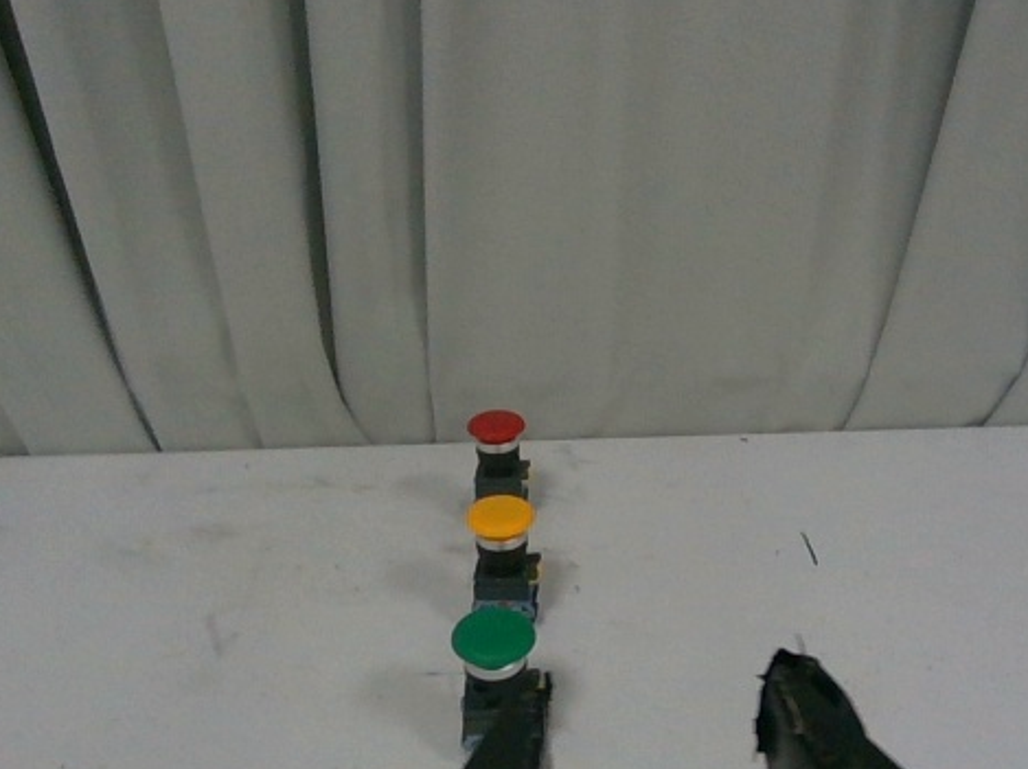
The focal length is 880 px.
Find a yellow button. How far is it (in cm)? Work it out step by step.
Pixel: (498, 518)
Edges: (467, 518), (533, 518)
Size in the image = 533 − 467 = 66 px
True size ≈ 3.6 cm
Distance from the camera = focal length × true size ÷ size in the image = 880 × 3.6 ÷ 66 = 48.0 cm
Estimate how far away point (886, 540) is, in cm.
58.1
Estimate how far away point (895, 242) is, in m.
0.61
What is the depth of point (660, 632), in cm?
50.8
